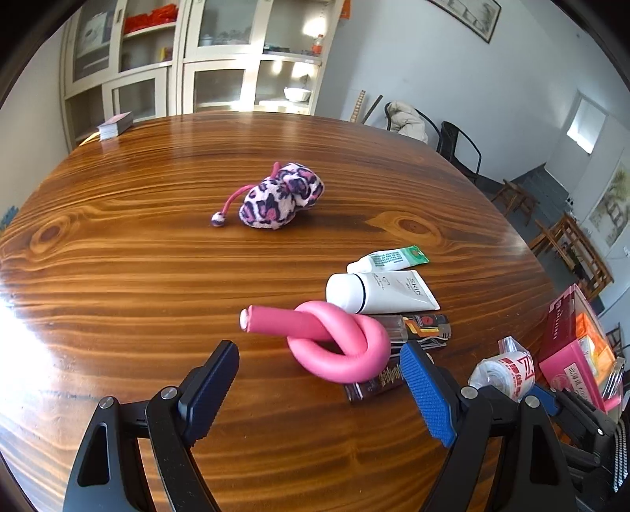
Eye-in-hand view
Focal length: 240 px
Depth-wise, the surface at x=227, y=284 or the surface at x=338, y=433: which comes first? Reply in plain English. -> Weighing the surface at x=227, y=284 against the surface at x=338, y=433 for camera distance, the nearer is the surface at x=338, y=433.
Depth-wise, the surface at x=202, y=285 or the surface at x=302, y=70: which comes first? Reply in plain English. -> Weighing the surface at x=202, y=285 against the surface at x=302, y=70 for camera distance, the nearer is the surface at x=202, y=285.
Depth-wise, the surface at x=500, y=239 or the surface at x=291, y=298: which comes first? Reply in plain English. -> Weighing the surface at x=500, y=239 against the surface at x=291, y=298 for camera distance, the nearer is the surface at x=291, y=298.
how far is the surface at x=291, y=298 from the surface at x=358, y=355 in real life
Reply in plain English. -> From the surface at x=358, y=355 to the surface at x=291, y=298 it is 71 mm.
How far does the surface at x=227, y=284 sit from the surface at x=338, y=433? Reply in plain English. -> The Euclidean distance from the surface at x=338, y=433 to the surface at x=227, y=284 measures 126 mm.
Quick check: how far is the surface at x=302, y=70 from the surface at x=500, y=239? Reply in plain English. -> A straight line from the surface at x=302, y=70 to the surface at x=500, y=239 would be 1551 mm long.
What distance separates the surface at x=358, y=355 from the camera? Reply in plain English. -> From the lens, the surface at x=358, y=355 is about 121 mm away.
